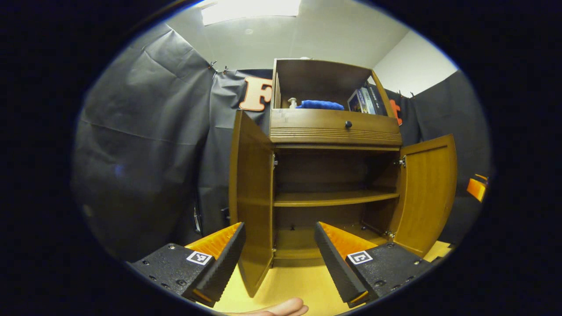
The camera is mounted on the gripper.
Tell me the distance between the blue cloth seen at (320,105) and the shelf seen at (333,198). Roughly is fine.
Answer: 42 cm.
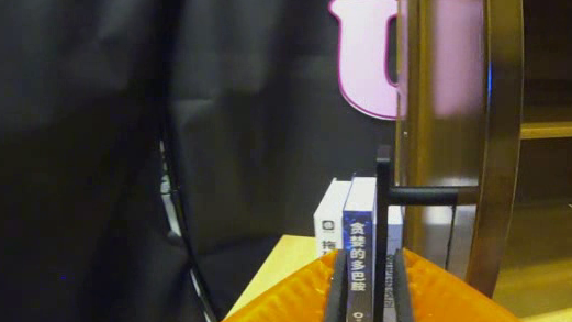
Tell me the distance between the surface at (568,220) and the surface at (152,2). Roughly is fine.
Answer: 91 cm.
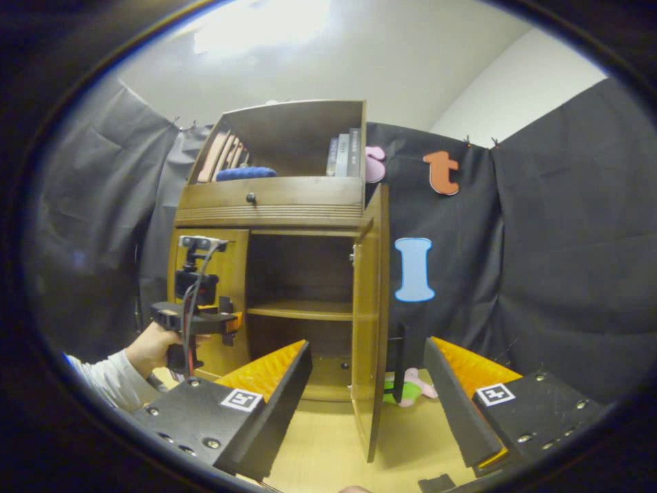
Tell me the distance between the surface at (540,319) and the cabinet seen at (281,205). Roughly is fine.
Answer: 102 cm.
